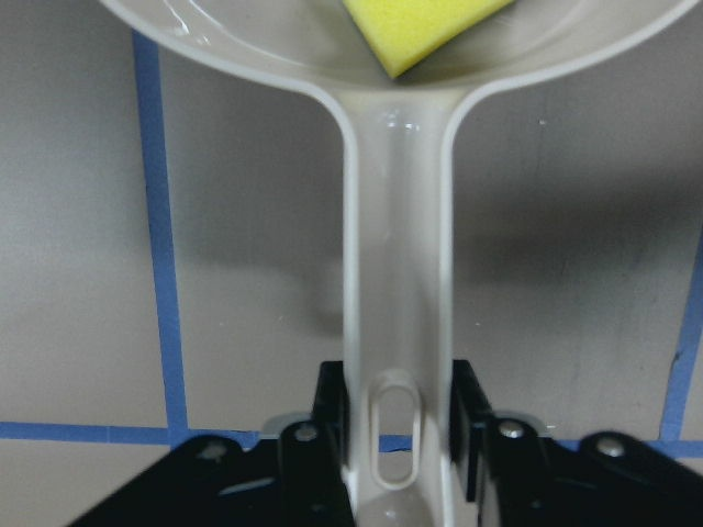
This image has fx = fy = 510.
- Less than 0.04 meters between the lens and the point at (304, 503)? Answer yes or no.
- No.
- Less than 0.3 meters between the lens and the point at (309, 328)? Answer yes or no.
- Yes.
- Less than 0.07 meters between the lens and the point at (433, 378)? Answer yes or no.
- No.
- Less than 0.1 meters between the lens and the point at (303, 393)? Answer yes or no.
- No.
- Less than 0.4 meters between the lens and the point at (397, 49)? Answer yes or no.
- Yes.
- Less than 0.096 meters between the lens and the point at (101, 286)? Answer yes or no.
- No.
